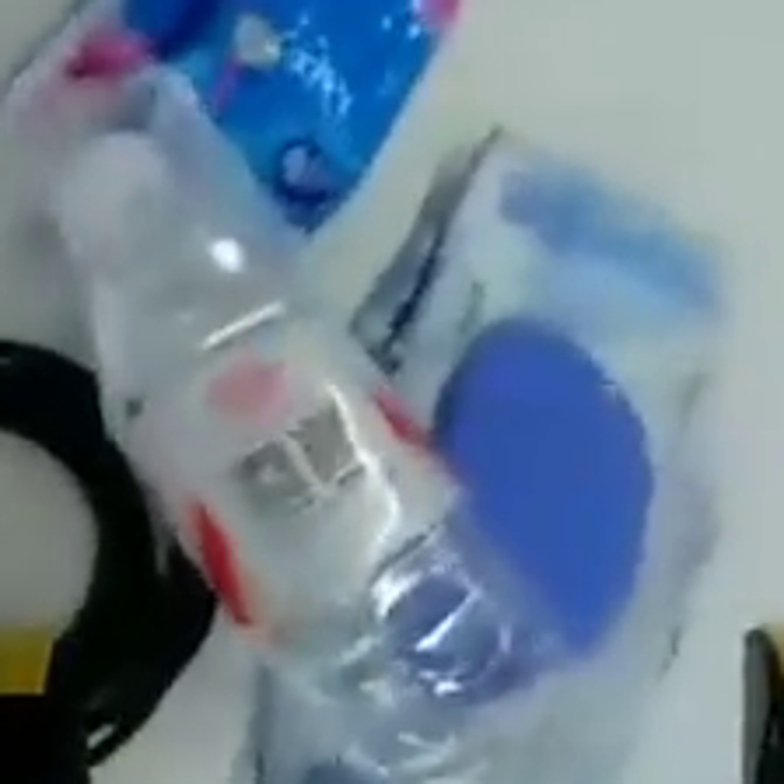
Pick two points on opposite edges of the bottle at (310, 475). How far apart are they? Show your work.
Actual size ≈ 5.2 cm
Endpoints: (190, 556), (405, 412)
Apparent size = sqrt((405 - 190)^2 + (556 - 412)^2) = 259 px
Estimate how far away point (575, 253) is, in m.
0.23
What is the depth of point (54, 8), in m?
0.20
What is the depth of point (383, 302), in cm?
21.3
